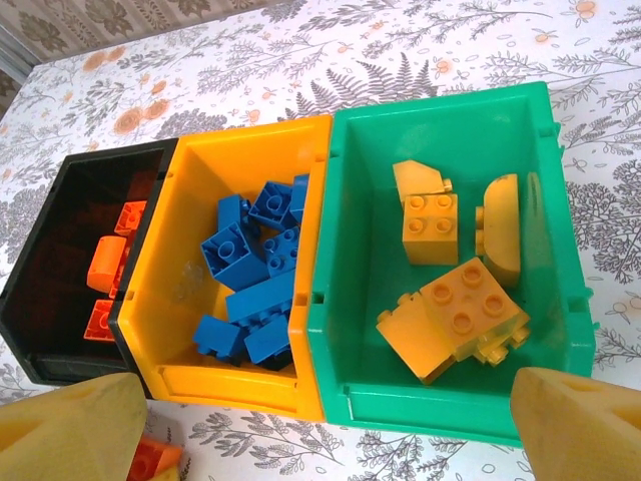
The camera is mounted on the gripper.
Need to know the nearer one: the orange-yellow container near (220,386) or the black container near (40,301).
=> Going with the orange-yellow container.
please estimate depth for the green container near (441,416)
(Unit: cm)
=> 18.8 centimetres from the camera.
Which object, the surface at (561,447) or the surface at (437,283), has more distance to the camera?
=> It would be the surface at (437,283).
